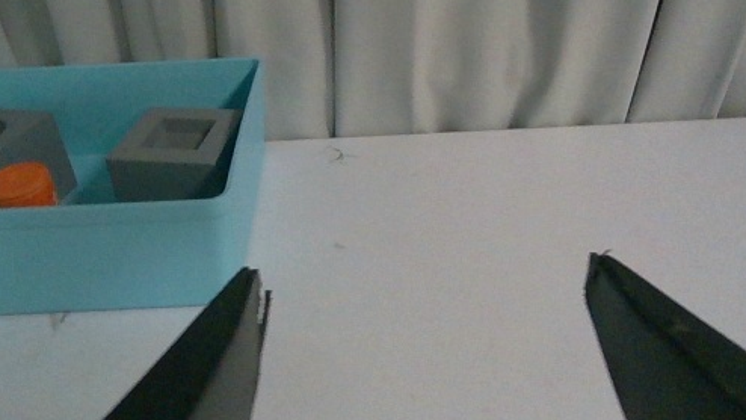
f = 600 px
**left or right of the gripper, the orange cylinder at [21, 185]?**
left

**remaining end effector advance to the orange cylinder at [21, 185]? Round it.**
30 centimeters

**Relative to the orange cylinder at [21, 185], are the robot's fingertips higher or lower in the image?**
lower

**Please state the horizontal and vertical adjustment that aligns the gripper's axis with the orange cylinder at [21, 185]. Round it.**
26 centimeters to the left, then 19 centimeters down

